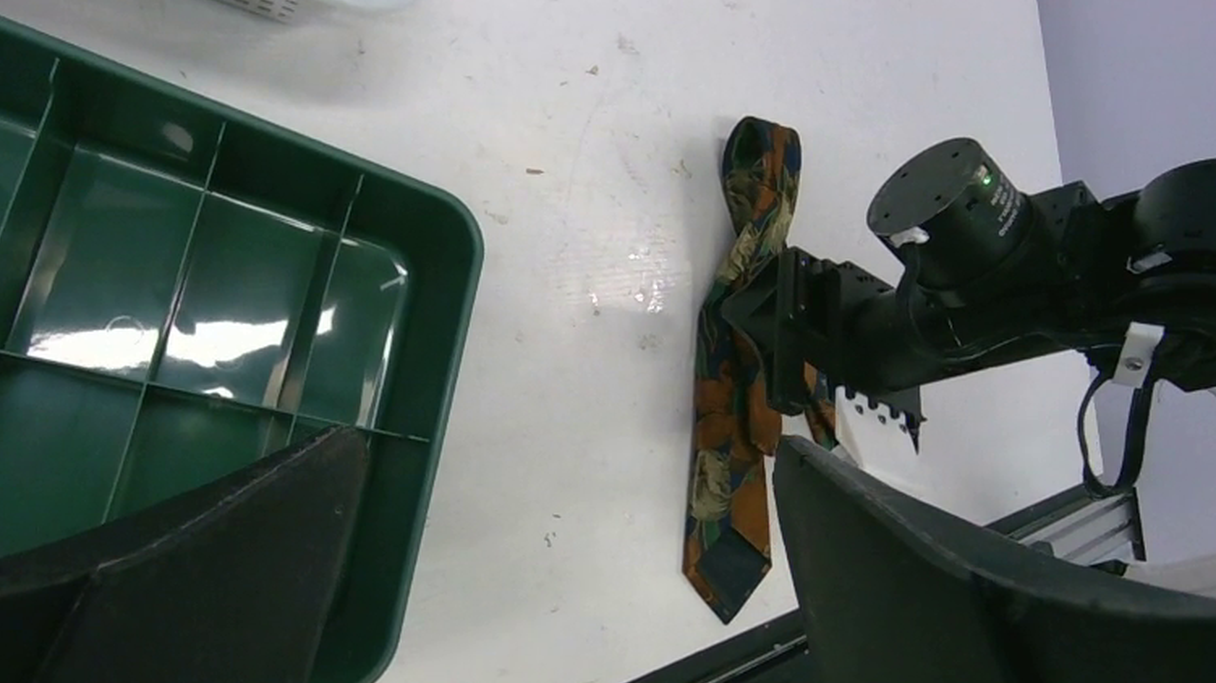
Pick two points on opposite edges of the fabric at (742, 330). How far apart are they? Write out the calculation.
Physical size ≈ 36.5 cm
Edges: (721, 618), (758, 118)
Size in the image = √((758 − 721)² + (618 − 118)²) = 501 px
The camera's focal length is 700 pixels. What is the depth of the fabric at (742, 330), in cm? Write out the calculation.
Depth = focal length × physical size / size in the image = 700 × 36.5 / 501 = 51.0 cm
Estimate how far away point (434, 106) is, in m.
0.428
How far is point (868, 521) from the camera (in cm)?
9.8
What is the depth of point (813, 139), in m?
0.602
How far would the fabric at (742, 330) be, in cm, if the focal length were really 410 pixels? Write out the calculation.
Depth = focal length × physical size / size in the image = 410 × 36.5 / 501 = 29.9 cm
